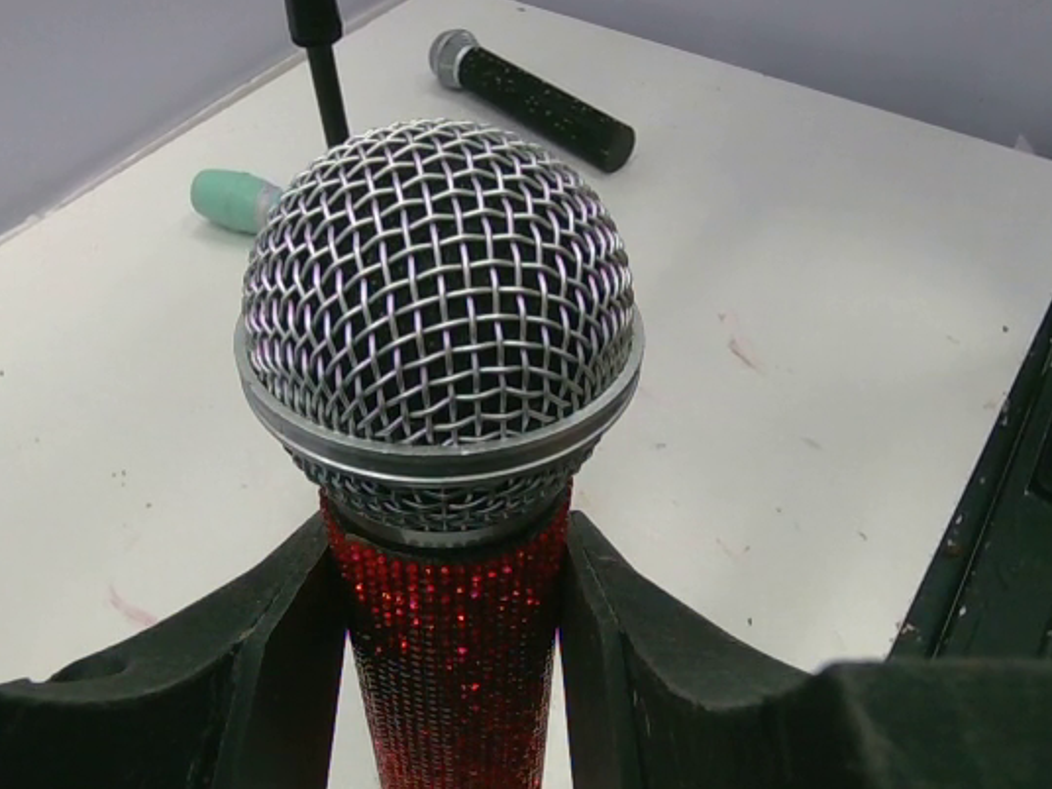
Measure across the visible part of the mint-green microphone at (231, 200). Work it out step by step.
Actual span ~ 4.3 cm
Endpoints: (221, 224), (243, 173)
Span in the image = sqrt((243 - 221)**2 + (224 - 173)**2) = 56 px
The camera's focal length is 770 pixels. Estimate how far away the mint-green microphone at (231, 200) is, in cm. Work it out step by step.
Depth = focal length * actual span / span in the image = 770 * 4.3 / 56 = 59.1 cm
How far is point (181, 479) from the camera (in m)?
0.48
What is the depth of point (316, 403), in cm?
8.9
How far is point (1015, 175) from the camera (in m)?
0.62
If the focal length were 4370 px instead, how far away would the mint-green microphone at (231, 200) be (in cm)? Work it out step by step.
Depth = focal length * actual span / span in the image = 4370 * 4.3 / 56 = 335.6 cm
